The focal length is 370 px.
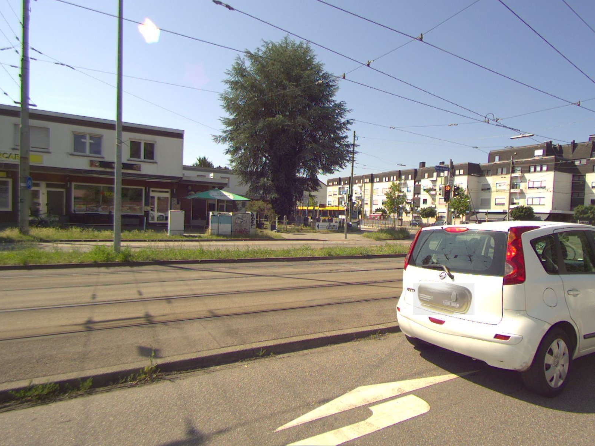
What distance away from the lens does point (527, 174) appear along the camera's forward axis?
63404 mm

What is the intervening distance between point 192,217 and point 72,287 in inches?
964

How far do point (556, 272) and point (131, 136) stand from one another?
26.8 m

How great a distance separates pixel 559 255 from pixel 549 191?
6894 cm

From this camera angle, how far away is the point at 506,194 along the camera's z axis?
196 feet

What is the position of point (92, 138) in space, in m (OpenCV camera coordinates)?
(-14.20, -5.65, 26.03)

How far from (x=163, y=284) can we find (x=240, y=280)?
5.03ft

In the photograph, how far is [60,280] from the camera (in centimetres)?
750

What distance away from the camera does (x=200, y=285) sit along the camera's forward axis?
732cm

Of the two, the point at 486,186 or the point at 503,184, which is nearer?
the point at 503,184

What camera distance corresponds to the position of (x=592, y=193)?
196ft

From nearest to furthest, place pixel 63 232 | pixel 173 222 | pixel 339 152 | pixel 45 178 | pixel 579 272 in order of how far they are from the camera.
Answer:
pixel 579 272 < pixel 63 232 < pixel 173 222 < pixel 45 178 < pixel 339 152

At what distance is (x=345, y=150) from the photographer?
4097cm

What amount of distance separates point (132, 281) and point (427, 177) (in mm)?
77873

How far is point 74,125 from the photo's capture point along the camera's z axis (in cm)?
2391

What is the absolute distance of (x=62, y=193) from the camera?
85.7ft

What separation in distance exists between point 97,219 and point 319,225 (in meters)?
16.5

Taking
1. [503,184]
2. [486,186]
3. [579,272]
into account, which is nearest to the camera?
[579,272]

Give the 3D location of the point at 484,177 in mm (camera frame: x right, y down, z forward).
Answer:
(36811, -8651, 70676)

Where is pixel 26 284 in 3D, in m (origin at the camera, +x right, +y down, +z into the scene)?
(-5.03, 1.10, 6.99)

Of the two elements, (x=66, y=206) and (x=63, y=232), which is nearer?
(x=63, y=232)

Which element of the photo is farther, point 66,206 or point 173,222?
point 66,206

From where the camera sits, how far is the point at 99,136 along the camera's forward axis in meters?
24.7
